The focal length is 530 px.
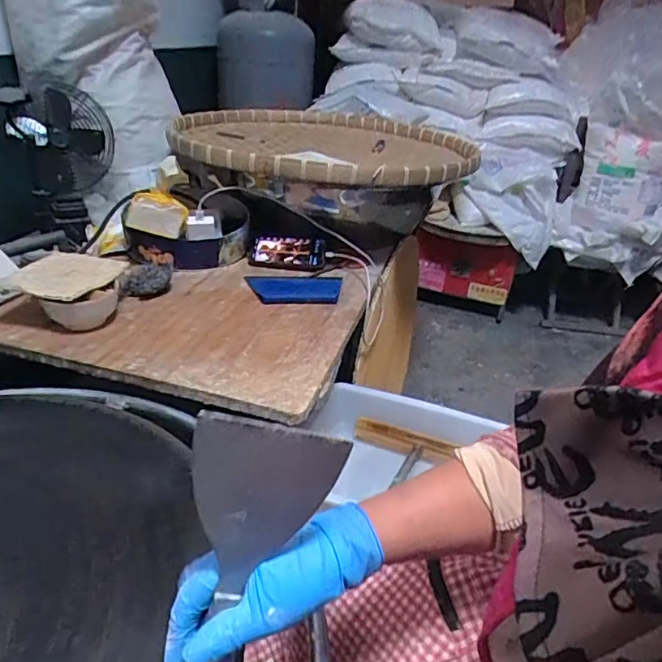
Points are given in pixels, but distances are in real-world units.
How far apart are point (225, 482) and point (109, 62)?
1179mm

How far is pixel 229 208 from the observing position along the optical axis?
3.868 ft

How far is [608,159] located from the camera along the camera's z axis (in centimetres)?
177.1

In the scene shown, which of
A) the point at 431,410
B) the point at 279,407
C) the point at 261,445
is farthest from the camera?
the point at 431,410

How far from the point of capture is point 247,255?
3.690 ft

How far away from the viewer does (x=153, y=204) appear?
1.054 meters

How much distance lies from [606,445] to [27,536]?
0.508m

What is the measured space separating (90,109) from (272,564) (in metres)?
1.286

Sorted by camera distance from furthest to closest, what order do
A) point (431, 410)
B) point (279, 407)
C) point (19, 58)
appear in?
point (19, 58) > point (431, 410) > point (279, 407)

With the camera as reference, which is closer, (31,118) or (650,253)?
(31,118)

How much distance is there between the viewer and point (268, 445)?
32.9 cm

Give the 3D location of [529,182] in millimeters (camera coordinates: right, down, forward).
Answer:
(676, -505, 1805)

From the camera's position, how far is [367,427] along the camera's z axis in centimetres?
98.0

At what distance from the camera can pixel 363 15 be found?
67.28 inches

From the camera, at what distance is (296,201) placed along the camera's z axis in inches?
45.43

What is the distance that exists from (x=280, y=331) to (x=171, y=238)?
1.130ft

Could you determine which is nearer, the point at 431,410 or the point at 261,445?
the point at 261,445

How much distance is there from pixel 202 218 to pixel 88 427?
22.61 inches

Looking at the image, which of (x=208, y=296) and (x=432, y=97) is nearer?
(x=208, y=296)

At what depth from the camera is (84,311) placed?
82.2 centimetres

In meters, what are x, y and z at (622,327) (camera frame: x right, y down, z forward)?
(1.143, -0.014, 2.076)

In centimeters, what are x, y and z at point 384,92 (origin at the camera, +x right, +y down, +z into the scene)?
(18.2, -81.8, 181.3)

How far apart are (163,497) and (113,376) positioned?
0.920 feet
